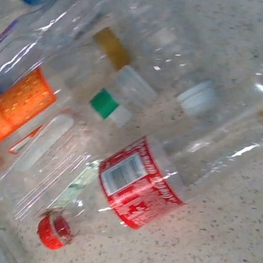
gap fingertips the orange-labelled bottle seen at (18, 102) - 21.3 cm
